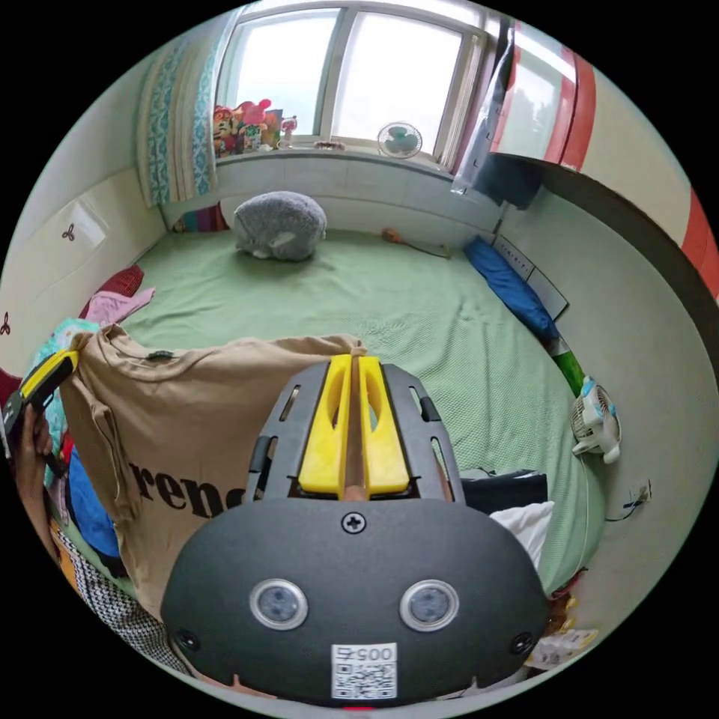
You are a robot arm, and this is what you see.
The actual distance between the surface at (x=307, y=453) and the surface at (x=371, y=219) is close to 125.2 centimetres.
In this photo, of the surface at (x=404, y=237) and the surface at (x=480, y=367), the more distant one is the surface at (x=404, y=237).
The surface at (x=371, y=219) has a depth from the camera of 99.9 centimetres.
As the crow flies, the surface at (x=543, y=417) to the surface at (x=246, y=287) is 107.0 centimetres.
